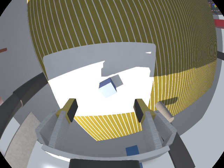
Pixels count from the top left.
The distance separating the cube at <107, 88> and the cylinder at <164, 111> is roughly 0.190m.
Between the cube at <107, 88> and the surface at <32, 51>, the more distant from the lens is the surface at <32, 51>.
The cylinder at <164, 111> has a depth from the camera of 0.206m.
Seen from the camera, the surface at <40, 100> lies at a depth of 1.021m.
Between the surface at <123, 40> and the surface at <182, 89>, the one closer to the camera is the surface at <123, 40>.
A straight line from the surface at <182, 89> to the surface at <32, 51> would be 1.538m long.
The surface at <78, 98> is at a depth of 0.220m.
